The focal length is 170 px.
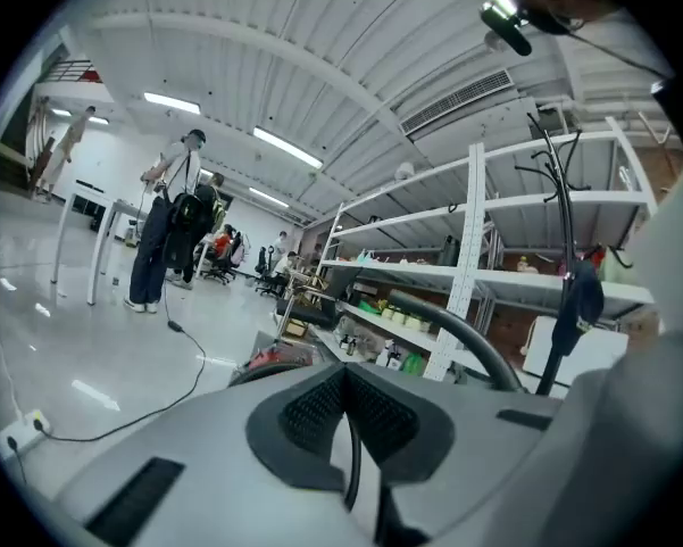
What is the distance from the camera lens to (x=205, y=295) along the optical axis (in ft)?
7.012

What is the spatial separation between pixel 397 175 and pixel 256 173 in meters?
4.200

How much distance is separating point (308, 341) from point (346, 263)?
1.005m

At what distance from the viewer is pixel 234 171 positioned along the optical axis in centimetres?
419.3

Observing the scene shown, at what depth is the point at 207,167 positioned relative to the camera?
12.600ft

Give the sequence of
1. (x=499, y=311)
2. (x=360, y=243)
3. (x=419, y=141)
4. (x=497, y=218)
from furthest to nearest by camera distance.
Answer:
(x=360, y=243)
(x=419, y=141)
(x=499, y=311)
(x=497, y=218)

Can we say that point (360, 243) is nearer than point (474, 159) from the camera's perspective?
No

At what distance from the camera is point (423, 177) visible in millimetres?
1322

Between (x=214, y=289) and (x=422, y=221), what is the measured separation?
330.1 centimetres

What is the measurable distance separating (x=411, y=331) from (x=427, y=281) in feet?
1.633

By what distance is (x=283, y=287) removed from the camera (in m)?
4.081

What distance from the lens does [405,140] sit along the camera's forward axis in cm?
179.4

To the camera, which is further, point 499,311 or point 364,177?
point 364,177

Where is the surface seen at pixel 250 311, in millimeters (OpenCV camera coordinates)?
(-1358, 558, 2363)

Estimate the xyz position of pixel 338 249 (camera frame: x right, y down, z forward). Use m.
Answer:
(-0.057, -0.399, 2.849)

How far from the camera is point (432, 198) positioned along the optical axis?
1.572 m

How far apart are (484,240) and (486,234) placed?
0.127 meters

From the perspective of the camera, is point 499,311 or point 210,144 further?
point 210,144

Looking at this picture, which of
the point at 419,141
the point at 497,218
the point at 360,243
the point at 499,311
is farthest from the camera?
the point at 360,243

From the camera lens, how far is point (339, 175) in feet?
11.055

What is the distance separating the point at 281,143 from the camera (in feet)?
7.471

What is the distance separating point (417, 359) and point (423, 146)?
7.532 feet

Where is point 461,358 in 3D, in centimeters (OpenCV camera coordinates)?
(58.5, 41.2, 68.2)
